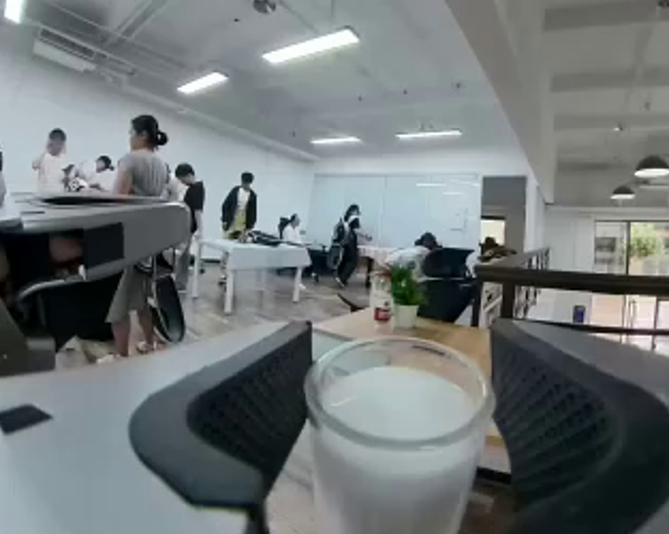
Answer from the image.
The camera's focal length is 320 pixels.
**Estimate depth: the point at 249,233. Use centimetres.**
440.8 centimetres

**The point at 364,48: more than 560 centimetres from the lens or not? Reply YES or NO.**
NO

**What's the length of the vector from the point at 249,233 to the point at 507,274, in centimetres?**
361.7 centimetres

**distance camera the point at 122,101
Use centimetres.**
475.0 centimetres

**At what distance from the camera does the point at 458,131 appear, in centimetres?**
504.0 centimetres

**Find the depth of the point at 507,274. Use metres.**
1.395 metres

